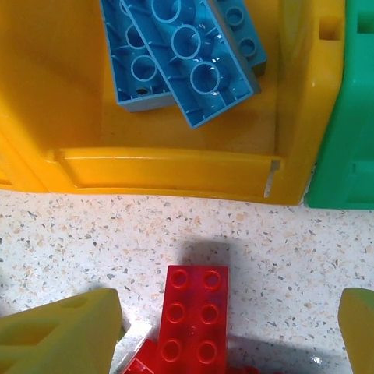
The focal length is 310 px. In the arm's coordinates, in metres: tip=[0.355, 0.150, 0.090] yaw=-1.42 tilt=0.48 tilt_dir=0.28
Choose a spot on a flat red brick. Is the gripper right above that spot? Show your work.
Flat red brick: pixel (193, 316)
Spot straight below the gripper: (237, 254)
Gap right in the image ≈ -0.021 m
Gap up in the image ≈ -0.024 m
Image right, in the arm's axes = (cos(yaw), sin(yaw)) = (cos(-1.42), sin(-1.42)) = (0.150, -0.989)
Image up, in the arm's axes = (-sin(yaw), cos(yaw)) = (0.989, 0.150)
Move = gap right · image right + gap up · image up = -0.021 · (0.150, -0.989) + (-0.024) · (0.989, 0.150) = (-0.027, 0.017) m
Goal = tip + move = (0.355, 0.150) + (-0.027, 0.017) = (0.328, 0.167) m
Distance to move = √((-0.027)² + 0.017²) = 0.032 m
Lined up (within 0.02 m)? 0.032 ≥ 0.02, so no
